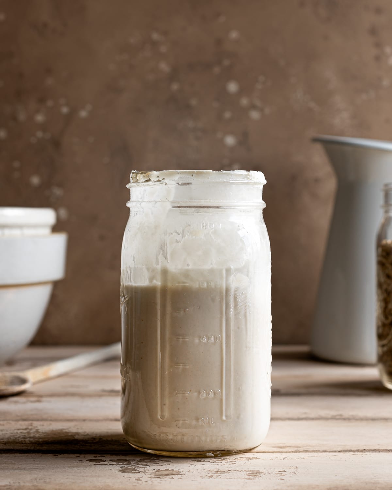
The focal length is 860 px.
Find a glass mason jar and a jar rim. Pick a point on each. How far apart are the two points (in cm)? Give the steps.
Glass mason jar: at (195, 313), depth ≈ 51.5 cm
Jar rim: at (196, 177), depth ≈ 51.5 cm
Gap across the image ≈ 8.2 cm
Depth gap = 51.5 - 51.5 = 0.0 cm
Straight-line distance = √(gap across the image² + depth gap²) = √(8.2² + 0.0²) = 8.2 cm
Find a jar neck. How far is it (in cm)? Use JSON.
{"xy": [198, 188], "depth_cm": 51.7}
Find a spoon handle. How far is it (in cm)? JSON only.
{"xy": [72, 363], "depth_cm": 76.7}
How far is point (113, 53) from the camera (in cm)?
89.4
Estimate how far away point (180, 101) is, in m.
0.90
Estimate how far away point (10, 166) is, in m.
0.90
